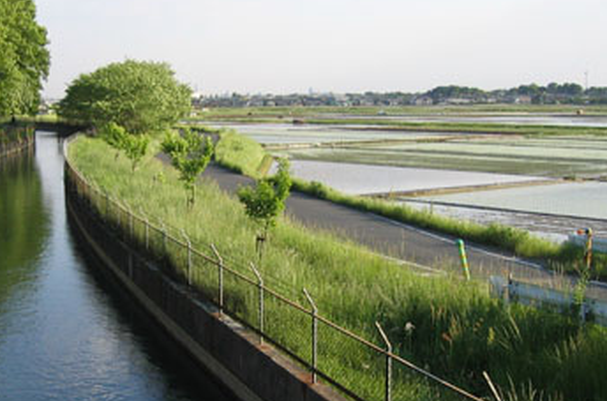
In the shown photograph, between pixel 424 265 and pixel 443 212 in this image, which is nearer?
pixel 424 265

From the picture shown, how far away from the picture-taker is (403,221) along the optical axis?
105ft

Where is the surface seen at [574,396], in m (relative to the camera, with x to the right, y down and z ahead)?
(3.53, 2.58, 11.73)

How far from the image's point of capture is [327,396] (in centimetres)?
1157

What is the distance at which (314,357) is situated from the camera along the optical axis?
1192 centimetres

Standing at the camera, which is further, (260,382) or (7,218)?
(7,218)

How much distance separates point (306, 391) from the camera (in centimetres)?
1210

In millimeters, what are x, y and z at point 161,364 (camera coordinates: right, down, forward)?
(-2951, 3414, 17354)

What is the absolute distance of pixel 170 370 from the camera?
17.0 meters

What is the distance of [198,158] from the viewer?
1190 inches

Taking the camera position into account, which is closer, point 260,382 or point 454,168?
point 260,382

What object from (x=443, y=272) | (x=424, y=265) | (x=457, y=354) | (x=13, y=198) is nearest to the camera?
(x=457, y=354)

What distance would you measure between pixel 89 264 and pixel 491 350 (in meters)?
17.6

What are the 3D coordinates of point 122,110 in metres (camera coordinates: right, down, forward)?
(-16.08, -8.02, 73.63)

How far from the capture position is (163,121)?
253 feet

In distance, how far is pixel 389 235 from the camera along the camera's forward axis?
28626 millimetres

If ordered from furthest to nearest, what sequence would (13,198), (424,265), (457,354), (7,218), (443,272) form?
(13,198)
(7,218)
(424,265)
(443,272)
(457,354)

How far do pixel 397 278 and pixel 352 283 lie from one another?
92 centimetres

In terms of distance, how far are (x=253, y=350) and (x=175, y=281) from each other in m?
5.82

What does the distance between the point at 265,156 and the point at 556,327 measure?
5569 centimetres

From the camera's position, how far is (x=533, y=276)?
22317 mm

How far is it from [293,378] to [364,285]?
15.2ft

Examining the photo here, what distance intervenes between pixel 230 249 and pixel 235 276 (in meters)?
4.18
